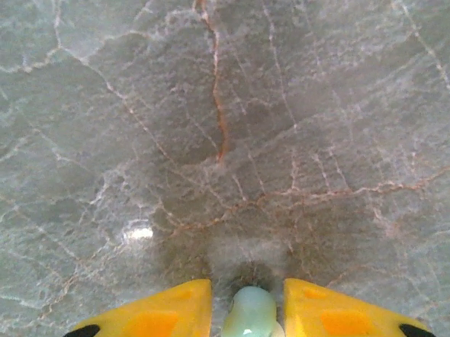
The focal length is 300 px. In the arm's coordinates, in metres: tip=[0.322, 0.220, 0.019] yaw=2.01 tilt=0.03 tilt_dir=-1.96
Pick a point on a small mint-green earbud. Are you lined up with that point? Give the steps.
Small mint-green earbud: pixel (250, 321)
Going straight down, the gripper lands at: (248, 292)
Error right in the image ≈ 0.000 m
Error up in the image ≈ -0.001 m
Image right, in the arm's axes = (cos(yaw), sin(yaw)) = (cos(2.01), sin(2.01)) = (-0.425, 0.905)
Image up, in the arm's axes = (-sin(yaw), cos(yaw)) = (-0.905, -0.425)
Move = error right · image right + error up · image up = 0.000 · (-0.425, 0.905) + (-0.001) · (-0.905, -0.425) = (0.001, 0.000) m
New position = tip + move = (0.322, 0.220) + (0.001, 0.000) = (0.323, 0.220) m
Distance to move = √(0.001² + 0.000²) = 0.001 m
Lined up (within 0.02 m)? 0.001 < 0.02, so yes
